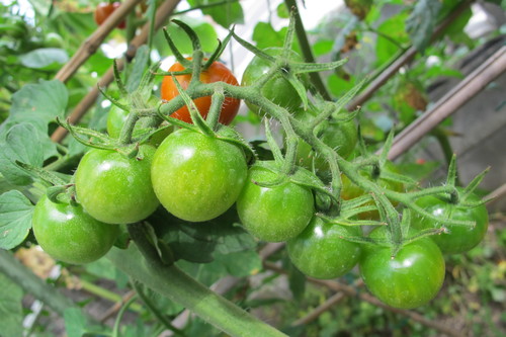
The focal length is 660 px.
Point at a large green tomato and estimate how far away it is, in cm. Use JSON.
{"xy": [197, 175], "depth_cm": 20.5}
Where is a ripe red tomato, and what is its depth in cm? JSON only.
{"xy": [201, 101], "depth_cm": 24.1}
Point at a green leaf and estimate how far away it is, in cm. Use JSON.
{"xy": [45, 59], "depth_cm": 41.2}
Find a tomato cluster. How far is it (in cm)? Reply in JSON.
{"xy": [255, 195], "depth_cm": 21.6}
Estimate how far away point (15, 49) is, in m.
0.454
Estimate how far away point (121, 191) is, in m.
0.210
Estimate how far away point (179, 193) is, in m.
0.206
